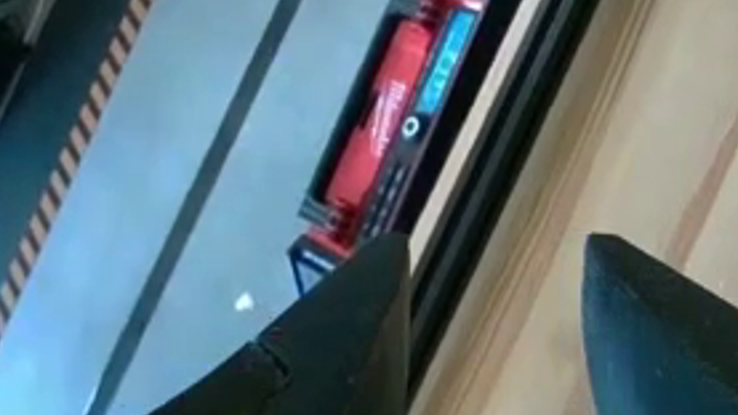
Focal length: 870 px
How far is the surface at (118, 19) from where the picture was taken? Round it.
It's about 2.4 m away.
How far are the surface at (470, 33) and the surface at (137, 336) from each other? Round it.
1.3 m
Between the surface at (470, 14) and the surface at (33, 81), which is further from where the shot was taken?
The surface at (33, 81) sits farther back.
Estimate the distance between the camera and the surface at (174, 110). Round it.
That's 2.2 m.
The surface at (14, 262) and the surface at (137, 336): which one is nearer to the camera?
That would be the surface at (137, 336).
